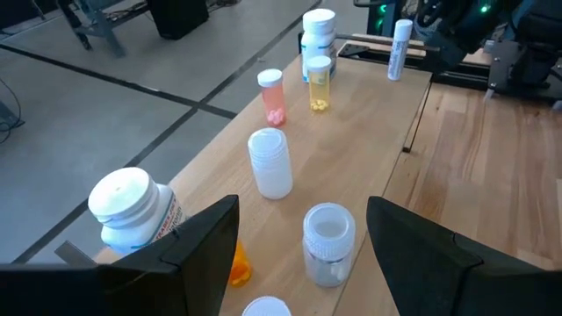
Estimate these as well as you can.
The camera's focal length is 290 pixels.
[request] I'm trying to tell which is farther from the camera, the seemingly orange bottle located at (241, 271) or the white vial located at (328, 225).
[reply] seemingly orange bottle
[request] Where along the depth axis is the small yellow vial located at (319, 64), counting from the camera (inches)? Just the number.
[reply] 12.3
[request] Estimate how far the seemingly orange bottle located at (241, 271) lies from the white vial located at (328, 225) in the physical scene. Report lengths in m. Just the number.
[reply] 0.085
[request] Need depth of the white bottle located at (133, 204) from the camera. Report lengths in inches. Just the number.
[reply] 6.8
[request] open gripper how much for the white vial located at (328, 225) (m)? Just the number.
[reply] 0.029
